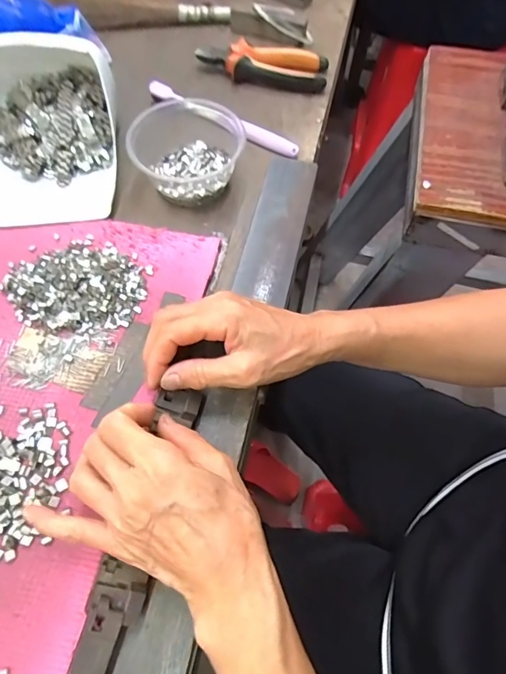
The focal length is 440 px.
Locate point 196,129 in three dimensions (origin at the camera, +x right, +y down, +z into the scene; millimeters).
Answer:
(-57, -210, 446)

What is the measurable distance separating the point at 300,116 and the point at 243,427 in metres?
0.363

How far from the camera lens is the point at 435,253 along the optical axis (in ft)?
1.802

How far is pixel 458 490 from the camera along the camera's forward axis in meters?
0.421

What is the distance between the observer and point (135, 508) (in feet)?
0.801

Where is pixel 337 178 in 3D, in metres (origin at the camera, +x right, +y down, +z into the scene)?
(0.272, -0.511, 1.418)

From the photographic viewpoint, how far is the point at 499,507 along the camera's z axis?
341 mm

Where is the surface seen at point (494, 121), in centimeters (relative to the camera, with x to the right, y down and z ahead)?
(30.2, -26.9, 55.1)

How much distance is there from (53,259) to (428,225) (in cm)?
40.2

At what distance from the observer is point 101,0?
0.565 m

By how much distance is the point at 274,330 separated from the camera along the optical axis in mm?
305

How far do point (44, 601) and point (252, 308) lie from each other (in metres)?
0.230

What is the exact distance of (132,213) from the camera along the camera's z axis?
436mm

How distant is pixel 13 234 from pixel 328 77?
0.391m

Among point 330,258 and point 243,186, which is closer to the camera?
point 243,186

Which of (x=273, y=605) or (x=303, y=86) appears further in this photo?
(x=303, y=86)

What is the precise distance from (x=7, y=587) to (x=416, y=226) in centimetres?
50.7

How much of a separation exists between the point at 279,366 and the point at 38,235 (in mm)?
263

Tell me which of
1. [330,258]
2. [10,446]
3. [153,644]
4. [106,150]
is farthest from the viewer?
[330,258]

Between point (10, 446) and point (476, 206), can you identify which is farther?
point (476, 206)

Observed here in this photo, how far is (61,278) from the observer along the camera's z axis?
36.5 centimetres

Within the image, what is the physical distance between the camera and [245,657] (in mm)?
228

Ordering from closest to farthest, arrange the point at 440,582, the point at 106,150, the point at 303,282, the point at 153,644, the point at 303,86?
the point at 153,644
the point at 440,582
the point at 106,150
the point at 303,86
the point at 303,282
